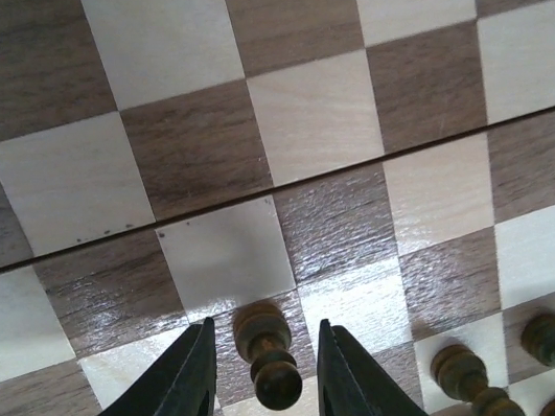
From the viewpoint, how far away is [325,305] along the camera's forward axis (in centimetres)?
11.7

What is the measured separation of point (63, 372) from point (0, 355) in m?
0.016

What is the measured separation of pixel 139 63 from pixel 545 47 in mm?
104

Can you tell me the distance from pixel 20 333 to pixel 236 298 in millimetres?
56

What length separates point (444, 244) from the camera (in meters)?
0.119

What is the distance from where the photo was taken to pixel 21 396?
0.106m

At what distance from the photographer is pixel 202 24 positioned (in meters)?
0.092

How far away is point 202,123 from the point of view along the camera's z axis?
9.7cm

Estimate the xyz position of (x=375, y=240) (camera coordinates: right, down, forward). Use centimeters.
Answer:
(2.7, 0.9, 11.5)

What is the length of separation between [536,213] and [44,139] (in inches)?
5.32

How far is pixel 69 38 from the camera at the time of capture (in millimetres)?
87

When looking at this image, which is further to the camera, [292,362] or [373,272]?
[373,272]

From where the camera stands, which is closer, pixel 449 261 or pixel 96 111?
pixel 96 111

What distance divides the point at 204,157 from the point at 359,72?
0.044 m

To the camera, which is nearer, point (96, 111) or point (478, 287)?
point (96, 111)

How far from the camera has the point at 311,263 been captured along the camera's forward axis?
113 millimetres

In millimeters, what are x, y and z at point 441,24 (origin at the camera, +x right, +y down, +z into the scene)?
(41, -46, 103)

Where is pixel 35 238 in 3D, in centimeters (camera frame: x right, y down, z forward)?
(-5.8, 0.7, 9.6)

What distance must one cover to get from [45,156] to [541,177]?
5.24 inches

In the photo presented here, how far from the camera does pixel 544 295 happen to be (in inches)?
5.19

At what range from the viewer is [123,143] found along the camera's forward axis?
9.5 centimetres
